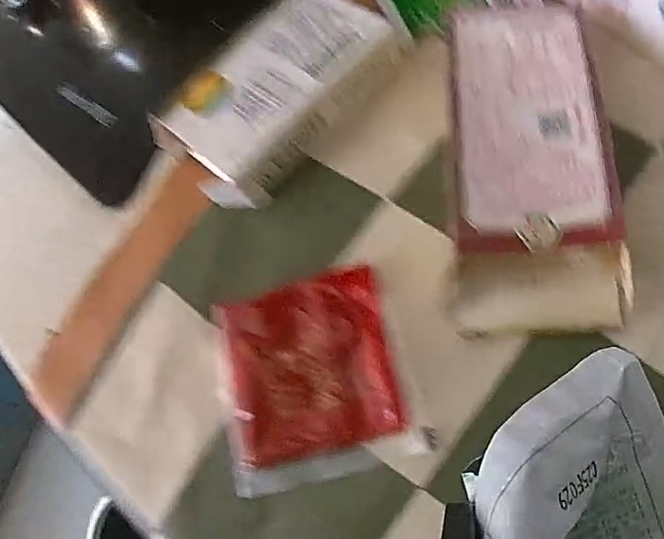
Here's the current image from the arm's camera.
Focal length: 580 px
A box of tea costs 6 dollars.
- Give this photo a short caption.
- Boxes and packets on a table
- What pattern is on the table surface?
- Green and cream checks
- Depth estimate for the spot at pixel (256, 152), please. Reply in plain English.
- The spot at pixel (256, 152) lies at roughly 11.4 inches from the camera.
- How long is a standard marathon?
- A standard marathon is about 42.2 kilometres long.
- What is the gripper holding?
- It seems to be holding a white packet with printed text, at the lower right.
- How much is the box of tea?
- 6 dollars
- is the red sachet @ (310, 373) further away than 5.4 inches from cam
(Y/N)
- Y
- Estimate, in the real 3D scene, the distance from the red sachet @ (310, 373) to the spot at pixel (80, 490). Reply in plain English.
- The actual distance between the red sachet @ (310, 373) and the spot at pixel (80, 490) is close to 44.7 inches.
